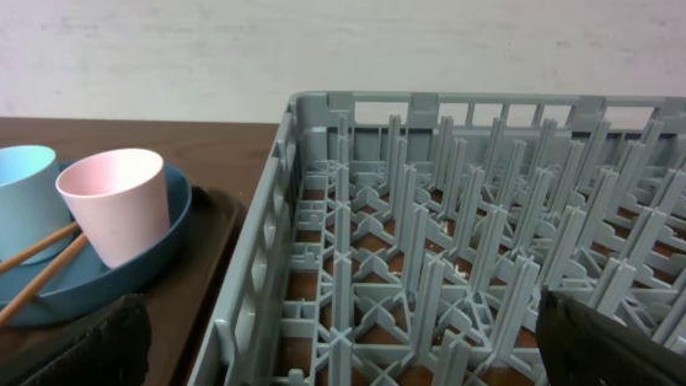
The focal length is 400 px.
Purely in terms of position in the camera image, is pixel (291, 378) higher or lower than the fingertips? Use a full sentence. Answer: In the camera image, pixel (291, 378) appears lower than the fingertips.
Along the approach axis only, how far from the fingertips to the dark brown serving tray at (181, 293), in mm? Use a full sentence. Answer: Along the tool axis, the dark brown serving tray at (181, 293) sits beyond the tool tip by 176 millimetres.
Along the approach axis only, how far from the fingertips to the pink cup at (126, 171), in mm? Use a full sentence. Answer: Along the tool axis, the pink cup at (126, 171) sits beyond the tool tip by 234 millimetres.
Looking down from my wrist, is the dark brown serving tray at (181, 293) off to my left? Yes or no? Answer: yes
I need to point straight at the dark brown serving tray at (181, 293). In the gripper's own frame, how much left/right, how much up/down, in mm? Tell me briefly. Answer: Shift 122 millimetres to the left and 139 millimetres down.
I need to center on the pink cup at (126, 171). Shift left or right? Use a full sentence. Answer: With the gripper as reference, the pink cup at (126, 171) sits to the left.
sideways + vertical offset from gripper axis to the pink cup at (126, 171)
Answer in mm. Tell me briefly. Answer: It's 177 millimetres to the left and 60 millimetres down.
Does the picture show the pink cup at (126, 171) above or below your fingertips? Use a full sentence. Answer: The pink cup at (126, 171) appears above the fingertips in the picture.
